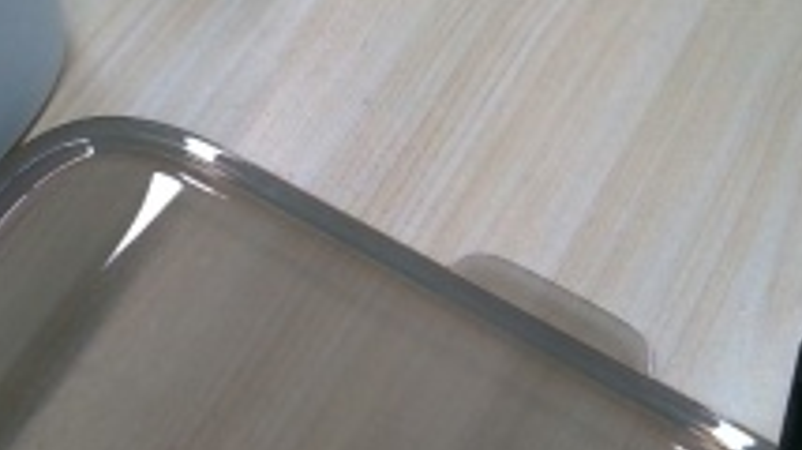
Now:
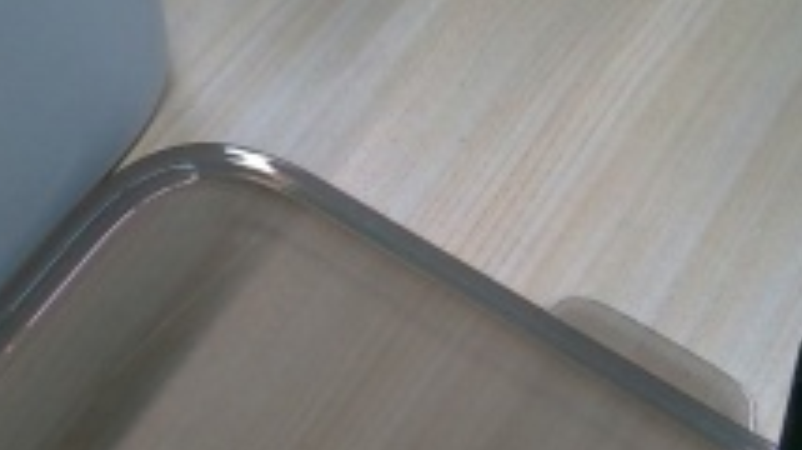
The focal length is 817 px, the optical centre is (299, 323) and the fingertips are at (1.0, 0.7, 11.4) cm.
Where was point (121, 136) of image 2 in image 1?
[20, 112]
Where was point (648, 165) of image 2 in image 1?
[549, 120]
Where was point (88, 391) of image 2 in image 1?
out of view
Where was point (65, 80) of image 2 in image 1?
out of view
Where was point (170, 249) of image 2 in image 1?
[76, 224]
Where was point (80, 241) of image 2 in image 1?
out of view
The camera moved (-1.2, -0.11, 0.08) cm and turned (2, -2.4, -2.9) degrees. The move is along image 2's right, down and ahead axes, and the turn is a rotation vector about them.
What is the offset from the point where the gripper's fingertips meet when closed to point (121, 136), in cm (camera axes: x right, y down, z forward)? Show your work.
In image 1: (20, 112)
Lens distortion: small
Corrected for the turn = (20, 112) rotated by (-2, 2.4, 2.9) degrees = (70, 132)
Shift in x = 70 - 121 = -51 px
Pixels from centre = 70 - 299 = -229 px
Depth = (focal length * move right - pixels from centre * move ahead) / shift = (817 * (-1.2) - (-229) * 0.08) / (-51) = (-980.4 - (-18.32)) / (-51) = -962.08 / (-51) = 18.9 cm
Right of the camera = (x - centre x) * depth / focal length = (121 - 299) * 18.9 / 817 = -4.1 cm
Down from the camera = (y - centre y) * depth / focal length = (136 - 323) * 18.9 / 817 = -4.3 cm
From the fingertips = (right, down, depth) - fingertips = (-4.1, -4.3, 18.9) - (1.0, 0.7, 11.4) = (-5.1, -5.0, 7.5) cm
Between the fingers? no
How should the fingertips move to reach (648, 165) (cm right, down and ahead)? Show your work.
In image 1: (549, 120)
Lens distortion: small
Corrected for the turn = (549, 120) rotated by (-2, 2.4, 2.9) degrees = (594, 161)
Shift in x = 594 - 648 = -54 px
Pixels from centre = 594 - 299 = 295 px
Depth = (focal length * move right - pixels from centre * move ahead) / shift = (817 * (-1.2) - 295 * 0.08) / (-54) = (-980.4 - 23.6) / (-54) = -1004 / (-54) = 18.6 cm
Right of the camera = (x - centre x) * depth / focal length = (648 - 299) * 18.6 / 817 = 7.9 cm
Down from the camera = (y - centre y) * depth / focal length = (165 - 323) * 18.6 / 817 = -3.6 cm
From the fingertips = (right, down, depth) - fingertips = (7.9, -3.6, 18.6) - (1.0, 0.7, 11.4) = (6.9, -4.3, 7.2) cm
Between the fingers? no
